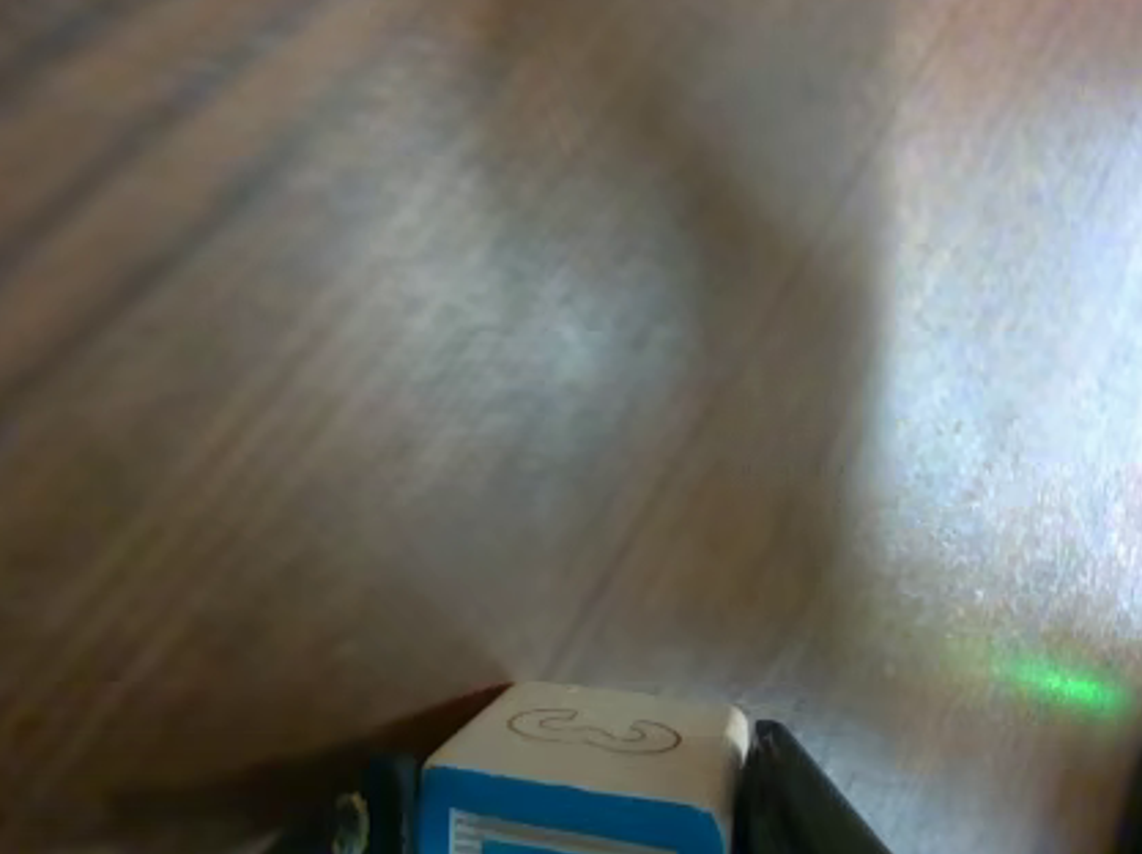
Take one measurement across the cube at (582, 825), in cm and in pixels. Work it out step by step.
True span ≈ 2.9 cm
Edges: (420, 825), (732, 825)
Span in pixels = 732 - 420 = 312 px
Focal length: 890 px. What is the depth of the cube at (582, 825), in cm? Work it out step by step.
Distance = focal length · true span / span in pixels = 890 · 2.9 / 312 = 8.3 cm
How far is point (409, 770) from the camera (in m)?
0.086
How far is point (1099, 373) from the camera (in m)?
0.233
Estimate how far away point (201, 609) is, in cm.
9.0
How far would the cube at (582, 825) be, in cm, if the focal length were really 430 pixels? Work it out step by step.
Distance = focal length · true span / span in pixels = 430 · 2.9 / 312 = 4.0 cm
